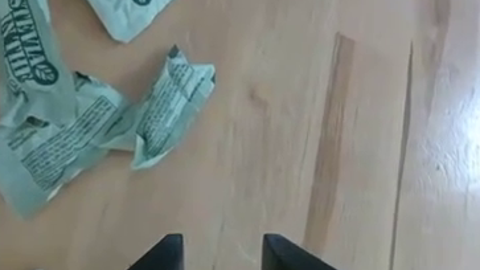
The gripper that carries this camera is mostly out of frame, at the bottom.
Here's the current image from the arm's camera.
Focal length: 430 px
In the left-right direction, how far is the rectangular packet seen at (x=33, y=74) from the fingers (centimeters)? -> 6.2 cm left
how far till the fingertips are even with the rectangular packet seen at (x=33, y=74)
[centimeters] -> About 4.7 cm
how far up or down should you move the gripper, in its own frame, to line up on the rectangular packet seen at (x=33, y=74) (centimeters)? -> 4.0 cm up
